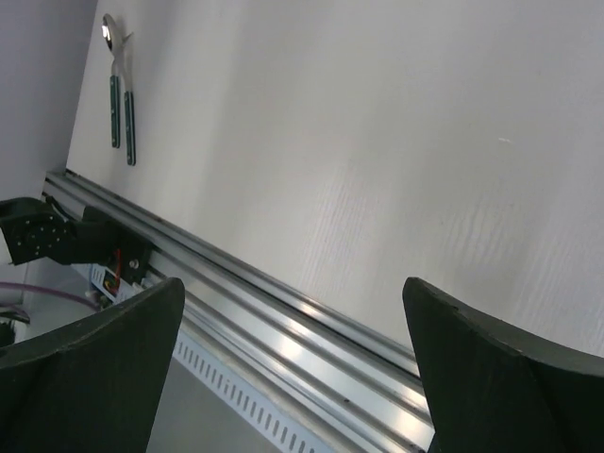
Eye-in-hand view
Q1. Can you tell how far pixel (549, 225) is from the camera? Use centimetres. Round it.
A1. Roughly 24 centimetres.

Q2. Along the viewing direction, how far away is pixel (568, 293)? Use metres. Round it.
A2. Roughly 0.24 metres.

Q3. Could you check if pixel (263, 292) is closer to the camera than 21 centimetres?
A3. No.

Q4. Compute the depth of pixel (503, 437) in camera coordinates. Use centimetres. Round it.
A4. Roughly 8 centimetres.

